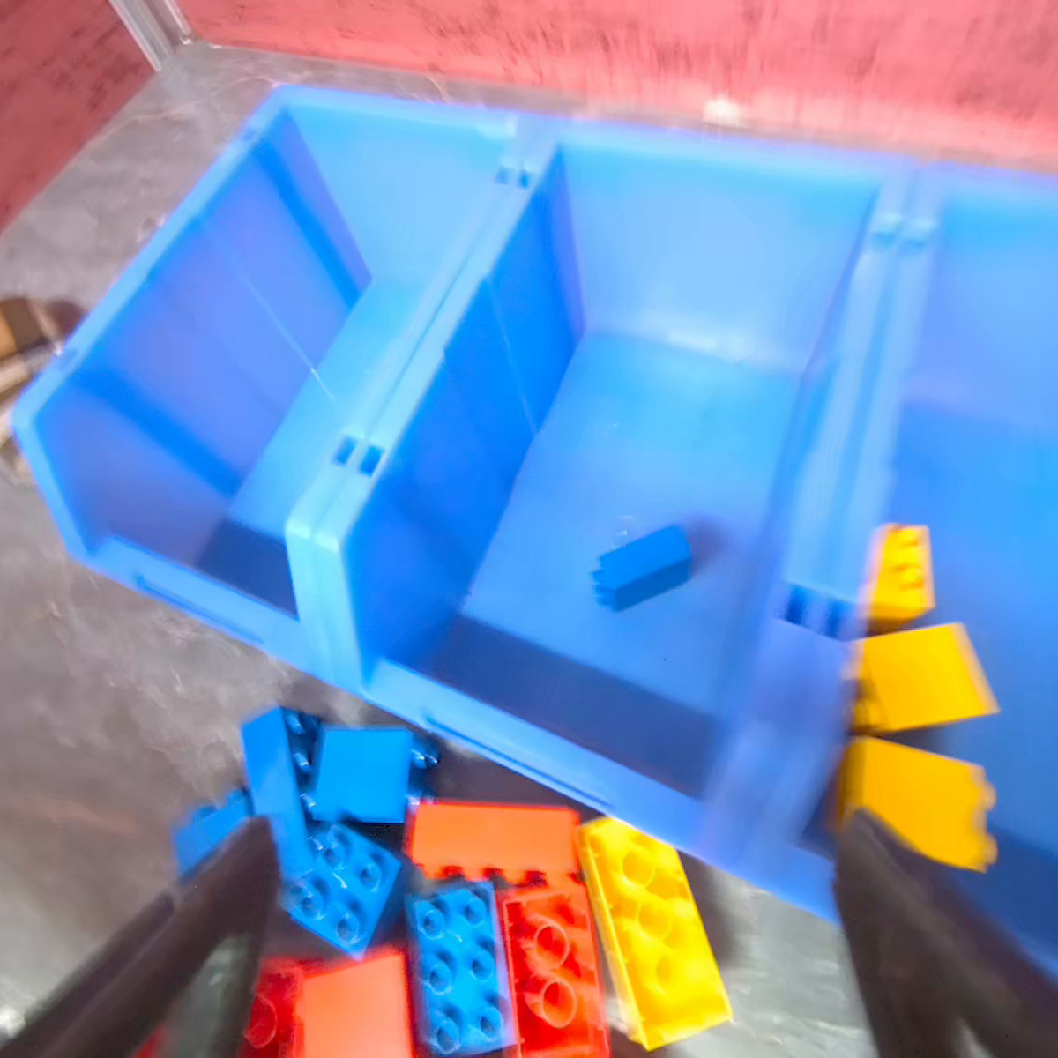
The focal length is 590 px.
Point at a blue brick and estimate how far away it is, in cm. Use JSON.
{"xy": [450, 920], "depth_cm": 22.6}
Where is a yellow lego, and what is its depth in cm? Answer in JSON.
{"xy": [668, 982], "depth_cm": 20.7}
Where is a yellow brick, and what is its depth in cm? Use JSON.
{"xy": [921, 674], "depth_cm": 22.1}
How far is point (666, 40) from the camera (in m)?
0.425
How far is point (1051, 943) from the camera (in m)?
0.209
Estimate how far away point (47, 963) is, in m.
0.259
